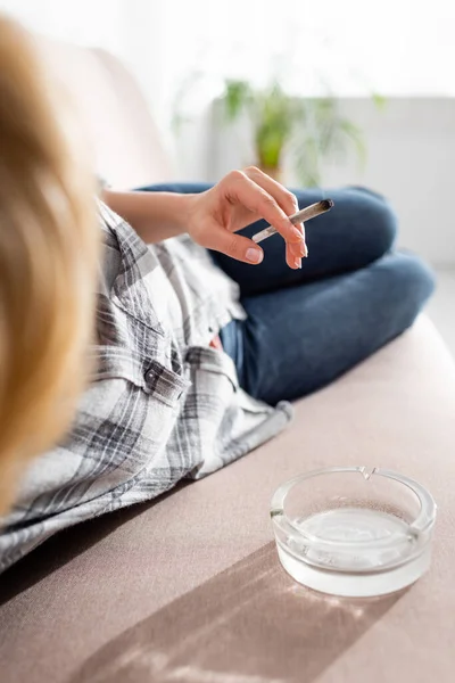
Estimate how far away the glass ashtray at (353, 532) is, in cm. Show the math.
Endpoints: (270, 516), (436, 516)
Real span ≈ 12.7 cm
Apparent span = 436 − 270 = 166 px
Focal length ≈ 800 px
Distance from the camera = focal length × real span ÷ apparent span = 800 × 12.7 ÷ 166 = 61.2 cm
